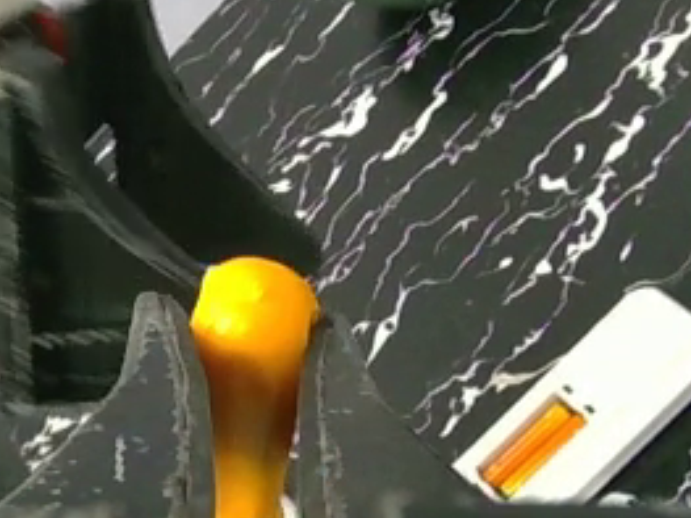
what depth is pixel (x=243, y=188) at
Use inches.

14.5 inches

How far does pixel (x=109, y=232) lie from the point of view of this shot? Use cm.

27.2 centimetres

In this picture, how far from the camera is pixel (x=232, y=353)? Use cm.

12.5 centimetres

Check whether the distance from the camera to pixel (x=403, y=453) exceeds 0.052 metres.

yes

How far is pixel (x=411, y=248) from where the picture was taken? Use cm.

54.3 centimetres

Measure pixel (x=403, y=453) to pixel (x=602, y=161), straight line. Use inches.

17.0 inches

